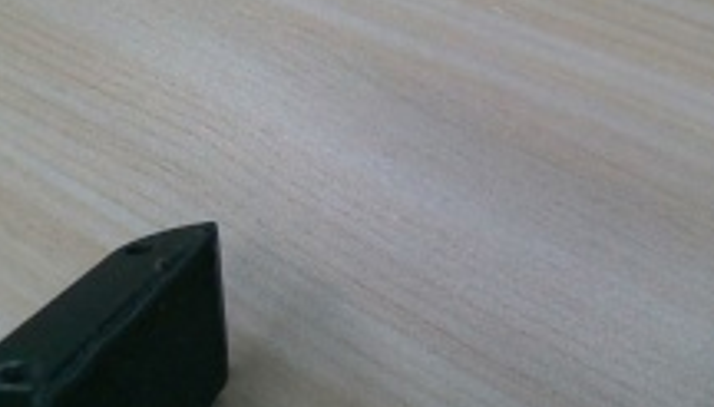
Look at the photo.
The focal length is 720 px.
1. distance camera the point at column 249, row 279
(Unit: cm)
Estimated at 11.3 cm.
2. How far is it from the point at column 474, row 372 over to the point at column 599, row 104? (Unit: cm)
Roughly 5.1 cm.
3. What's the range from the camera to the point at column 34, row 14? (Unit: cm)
Roughly 14.4 cm from the viewpoint.
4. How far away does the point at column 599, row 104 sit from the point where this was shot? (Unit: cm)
11.9 cm from the camera.
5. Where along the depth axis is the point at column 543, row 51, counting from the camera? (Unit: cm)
Around 12.6 cm.
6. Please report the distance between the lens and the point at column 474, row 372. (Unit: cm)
Around 10.2 cm.
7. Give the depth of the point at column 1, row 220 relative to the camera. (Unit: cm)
The point at column 1, row 220 sits about 12.4 cm away.
